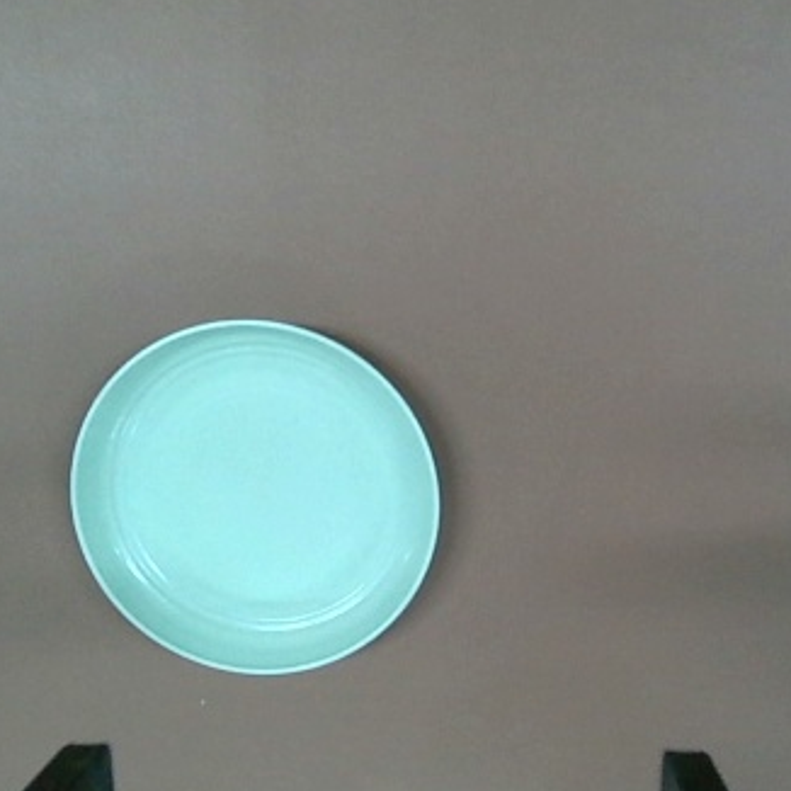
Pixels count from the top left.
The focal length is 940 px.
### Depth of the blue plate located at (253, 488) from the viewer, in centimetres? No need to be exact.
52cm

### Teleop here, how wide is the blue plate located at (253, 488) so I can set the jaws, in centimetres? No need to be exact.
20cm

